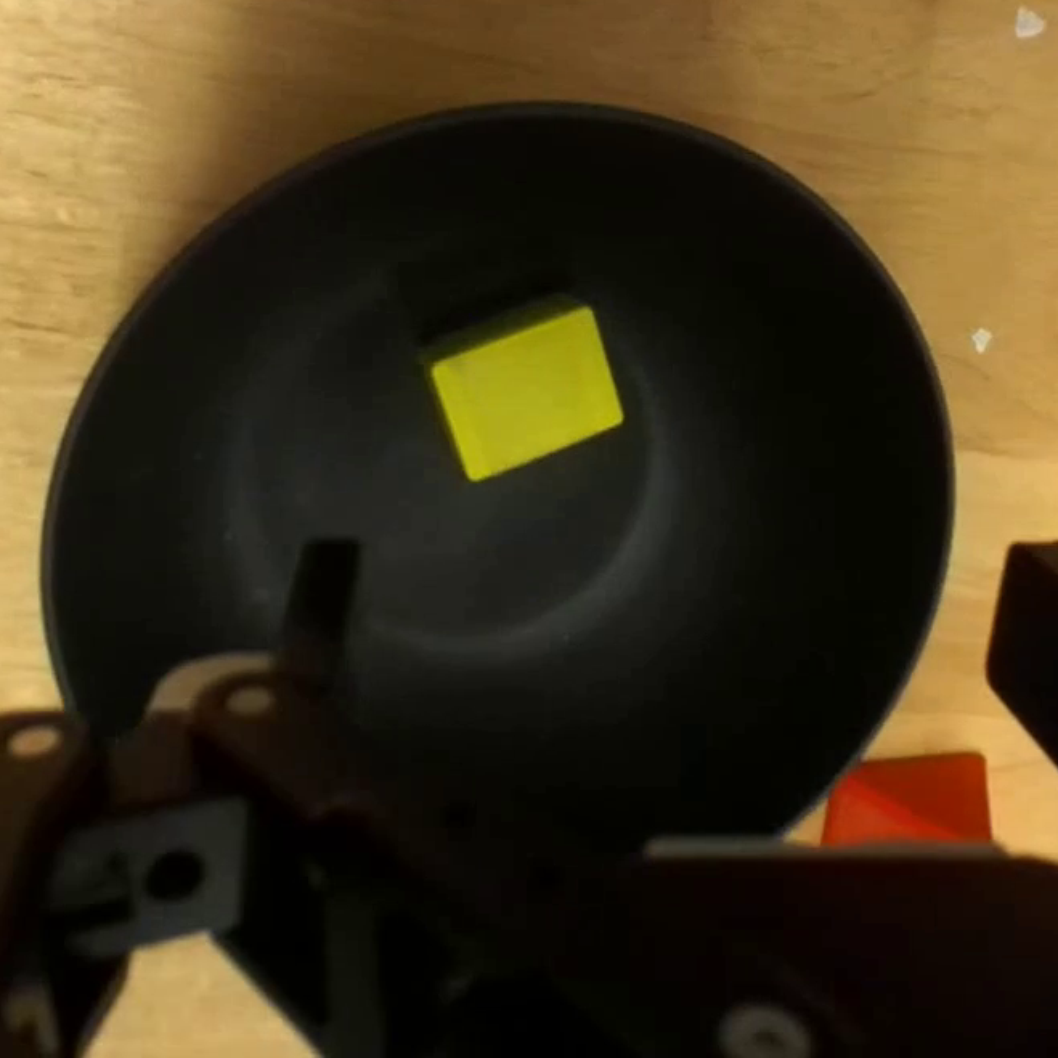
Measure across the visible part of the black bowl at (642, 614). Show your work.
True size ≈ 15.7 cm
Edges: (100, 363), (946, 548)
Size in the image = √((946 − 100)² + (548 − 363)²) = 866 px
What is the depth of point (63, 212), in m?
0.24
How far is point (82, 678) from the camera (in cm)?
20.7
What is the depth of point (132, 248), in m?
0.25
